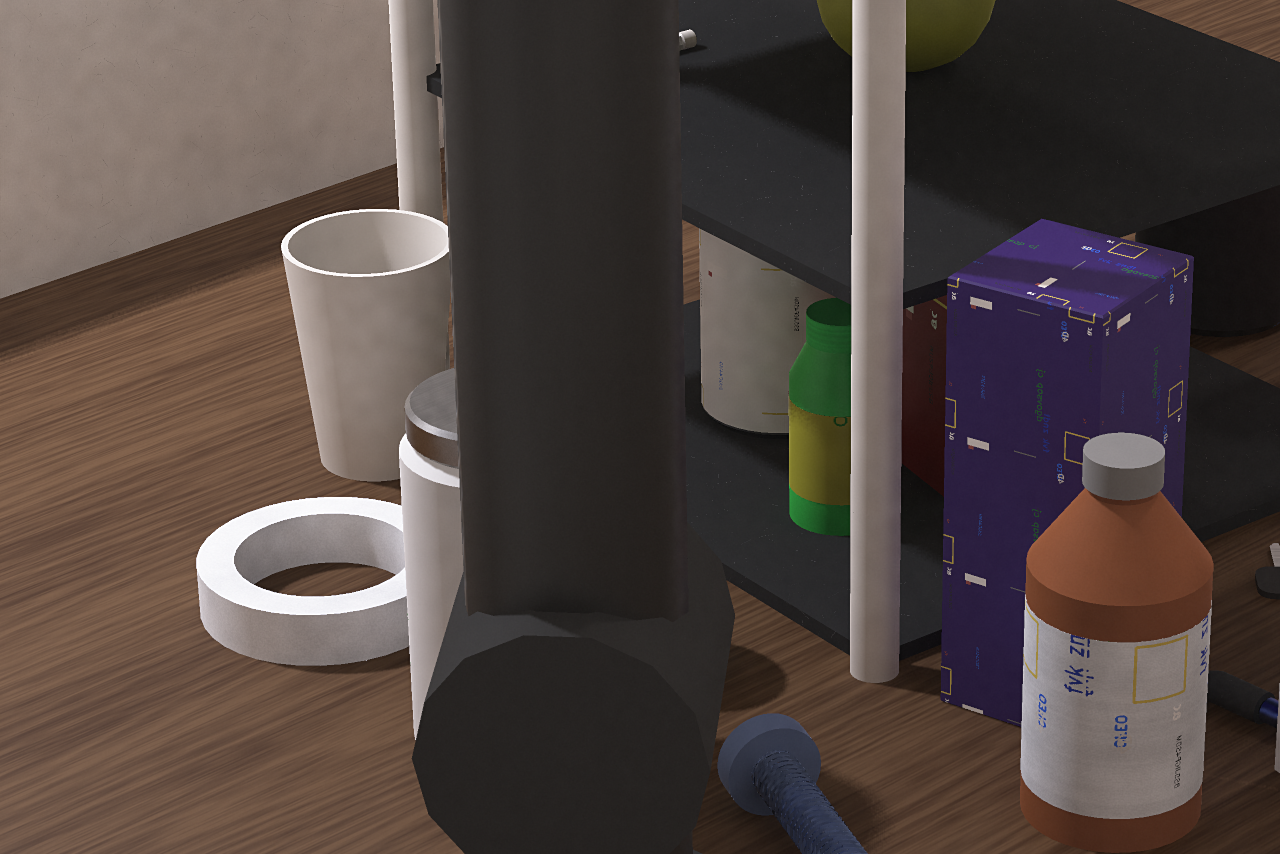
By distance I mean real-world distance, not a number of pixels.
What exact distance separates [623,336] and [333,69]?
2.816ft

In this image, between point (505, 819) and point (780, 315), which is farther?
point (780, 315)

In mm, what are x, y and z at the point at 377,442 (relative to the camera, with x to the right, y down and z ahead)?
(-119, 7, 1715)

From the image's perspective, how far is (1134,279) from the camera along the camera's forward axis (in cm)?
144.7

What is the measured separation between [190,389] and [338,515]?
201 mm

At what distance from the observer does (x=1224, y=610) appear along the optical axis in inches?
62.99

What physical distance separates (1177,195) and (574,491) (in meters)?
0.453

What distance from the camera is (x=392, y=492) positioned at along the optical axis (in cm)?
171.6

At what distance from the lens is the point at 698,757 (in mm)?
1236

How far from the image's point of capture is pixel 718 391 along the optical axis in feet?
5.713

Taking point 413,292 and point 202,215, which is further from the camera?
point 202,215

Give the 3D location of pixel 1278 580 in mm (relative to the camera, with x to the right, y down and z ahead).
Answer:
(273, 66, 1617)

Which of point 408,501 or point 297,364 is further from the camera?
point 297,364

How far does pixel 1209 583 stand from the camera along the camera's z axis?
4.606 feet

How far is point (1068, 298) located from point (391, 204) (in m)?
0.664

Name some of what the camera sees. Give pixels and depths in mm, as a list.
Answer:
- bolt (783, 782): 1429 mm

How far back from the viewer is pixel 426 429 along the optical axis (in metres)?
1.428

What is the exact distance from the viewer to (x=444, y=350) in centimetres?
172.0
